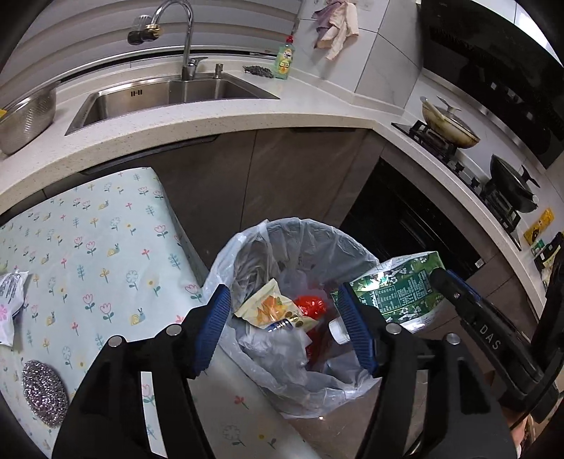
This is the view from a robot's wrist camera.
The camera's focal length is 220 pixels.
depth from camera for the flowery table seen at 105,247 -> 8.4 inches or so.
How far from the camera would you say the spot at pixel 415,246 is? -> It's 30.4 inches away.
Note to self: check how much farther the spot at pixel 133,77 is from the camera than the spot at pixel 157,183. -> Depth difference is 8.4 inches.
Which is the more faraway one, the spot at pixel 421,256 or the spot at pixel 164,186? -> The spot at pixel 164,186 lies farther out.
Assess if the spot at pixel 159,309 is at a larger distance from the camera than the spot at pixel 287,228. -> No.
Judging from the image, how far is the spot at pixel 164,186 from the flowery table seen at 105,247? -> Looks like 9.8 inches.
